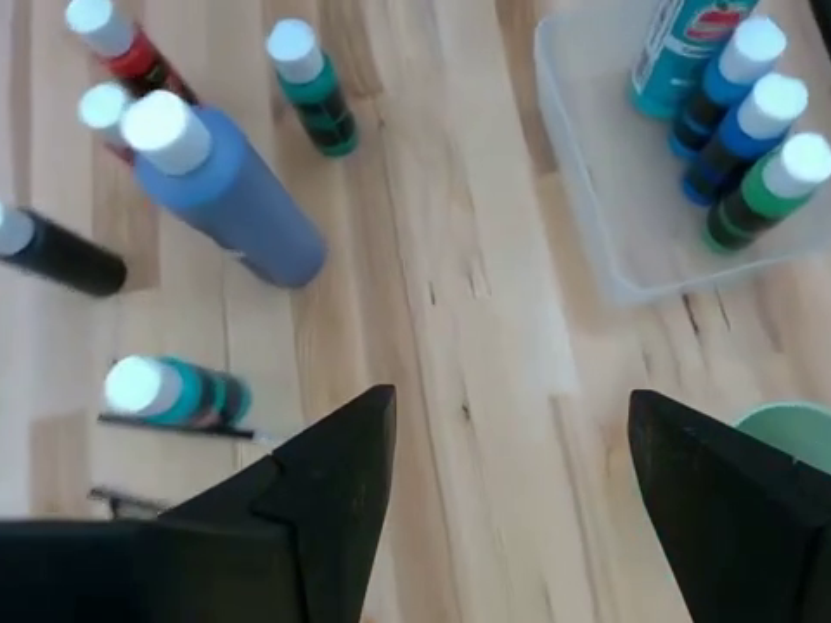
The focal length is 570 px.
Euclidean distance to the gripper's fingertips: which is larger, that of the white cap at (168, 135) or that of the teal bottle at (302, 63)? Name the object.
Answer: The teal bottle.
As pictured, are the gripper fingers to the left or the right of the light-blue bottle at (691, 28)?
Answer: Left.
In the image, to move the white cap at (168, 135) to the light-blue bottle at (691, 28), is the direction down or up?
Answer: Up.
